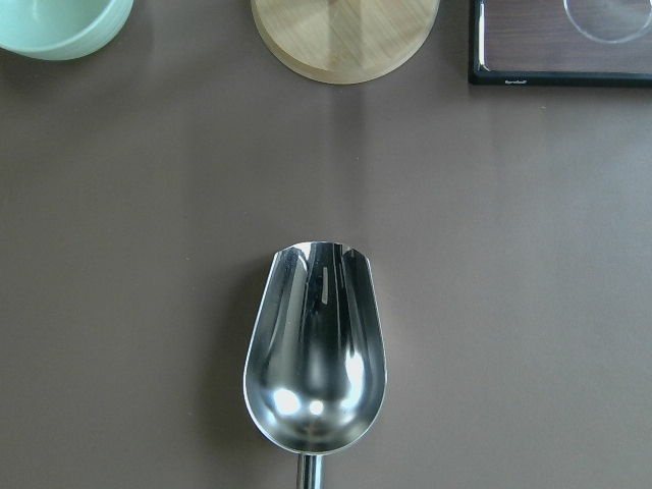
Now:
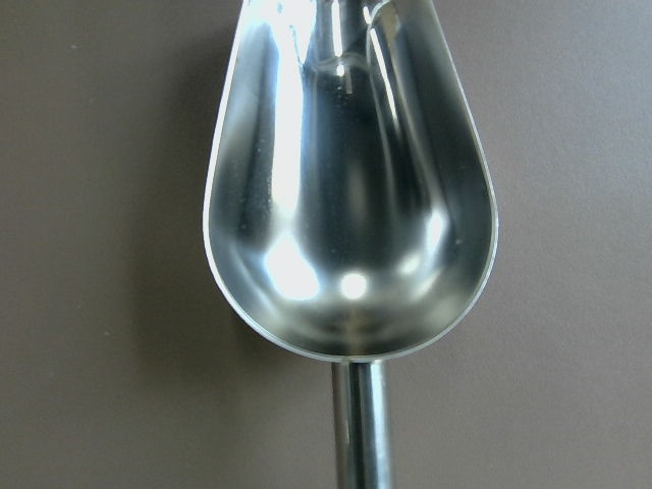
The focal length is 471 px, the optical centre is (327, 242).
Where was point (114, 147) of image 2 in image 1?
[203, 313]
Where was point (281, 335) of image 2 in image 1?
[274, 435]
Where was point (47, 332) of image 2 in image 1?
[159, 409]
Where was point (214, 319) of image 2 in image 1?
[246, 412]
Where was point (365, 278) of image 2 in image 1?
[322, 404]
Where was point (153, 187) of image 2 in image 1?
[221, 337]
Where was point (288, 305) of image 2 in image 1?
[282, 417]
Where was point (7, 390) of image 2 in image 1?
[136, 438]
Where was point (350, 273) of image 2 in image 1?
[315, 401]
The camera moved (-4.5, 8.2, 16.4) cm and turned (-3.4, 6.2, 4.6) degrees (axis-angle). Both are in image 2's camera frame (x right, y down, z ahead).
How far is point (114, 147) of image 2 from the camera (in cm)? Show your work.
Same point in image 1: (203, 313)
Lens distortion: small
Corrected for the turn = (203, 313) rotated by (3.4, -6.2, -4.6) degrees = (153, 299)
Disparity in y = 299 - 147 = 152 px
Pixels from centre = 299 - 242 = 57 px
Depth = (focal length × move down - pixels from centre × move ahead) / disparity = (471 × 8.2 - 57 × 16.4) / 152 = (3862.2 - 934.8) / 152 = 2927.4 / 152 = 19.3 cm
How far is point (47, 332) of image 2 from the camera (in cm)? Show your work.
Same point in image 1: (159, 409)
Lens distortion: small
Corrected for the turn = (159, 409) rotated by (3.4, -6.2, -4.6) degrees = (117, 400)
Disparity in x = 117 - 47 = 70 px
Pixels from centre = 117 - 327 = -210 px
Depth = (focal length × move right - pixels from centre × move ahead) / disparity = (471 × (-4.5) - (-210) × 16.4) / 70 = (-2119.5 - (-3444)) / 70 = 1324.5 / 70 = 18.9 cm
